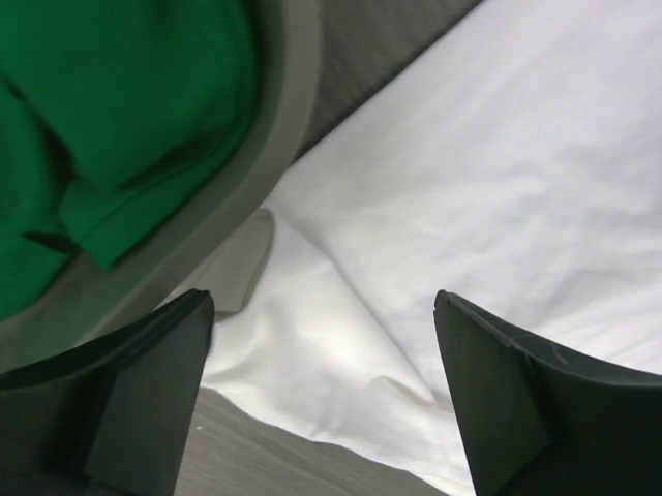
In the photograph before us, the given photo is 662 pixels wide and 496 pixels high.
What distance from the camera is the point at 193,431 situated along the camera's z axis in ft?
0.73

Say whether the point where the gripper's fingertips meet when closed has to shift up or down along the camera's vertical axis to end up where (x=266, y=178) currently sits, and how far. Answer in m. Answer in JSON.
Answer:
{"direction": "up", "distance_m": 0.039}

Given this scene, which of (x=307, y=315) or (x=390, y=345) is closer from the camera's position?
(x=307, y=315)

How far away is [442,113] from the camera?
184 mm

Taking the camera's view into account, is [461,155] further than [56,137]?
Yes

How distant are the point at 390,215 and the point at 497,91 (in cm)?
7.5

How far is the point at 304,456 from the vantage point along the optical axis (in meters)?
0.26

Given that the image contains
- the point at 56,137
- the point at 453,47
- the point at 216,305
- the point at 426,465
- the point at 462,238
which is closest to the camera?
the point at 56,137

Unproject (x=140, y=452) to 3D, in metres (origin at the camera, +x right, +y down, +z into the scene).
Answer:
(-0.044, 0.046, 0.092)

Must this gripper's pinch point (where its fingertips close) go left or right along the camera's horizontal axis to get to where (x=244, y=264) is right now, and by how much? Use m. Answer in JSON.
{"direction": "left", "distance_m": 0.037}

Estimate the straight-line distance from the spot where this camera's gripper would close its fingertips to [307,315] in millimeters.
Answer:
64

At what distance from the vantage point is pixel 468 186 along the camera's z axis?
0.672ft

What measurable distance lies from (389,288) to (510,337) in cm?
12.3

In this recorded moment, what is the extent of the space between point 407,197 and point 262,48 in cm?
10.6

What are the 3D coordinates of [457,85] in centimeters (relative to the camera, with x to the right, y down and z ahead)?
(5.6, -7.4, 18.0)

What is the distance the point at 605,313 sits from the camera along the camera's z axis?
247 millimetres

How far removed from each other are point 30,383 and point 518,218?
0.22 metres

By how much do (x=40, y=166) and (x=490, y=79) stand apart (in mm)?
178

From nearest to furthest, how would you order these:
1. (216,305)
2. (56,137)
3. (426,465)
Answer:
1. (56,137)
2. (216,305)
3. (426,465)

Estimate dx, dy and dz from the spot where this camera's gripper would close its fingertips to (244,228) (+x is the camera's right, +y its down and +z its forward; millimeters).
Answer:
(-36, -28, 32)

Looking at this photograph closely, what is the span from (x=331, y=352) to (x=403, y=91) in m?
0.14

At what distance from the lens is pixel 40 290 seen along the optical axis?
154 millimetres

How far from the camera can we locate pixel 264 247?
0.19 m

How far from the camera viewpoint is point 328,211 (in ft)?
0.62

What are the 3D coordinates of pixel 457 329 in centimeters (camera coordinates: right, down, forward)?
(3.8, 2.4, 12.3)

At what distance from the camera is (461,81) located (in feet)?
0.59
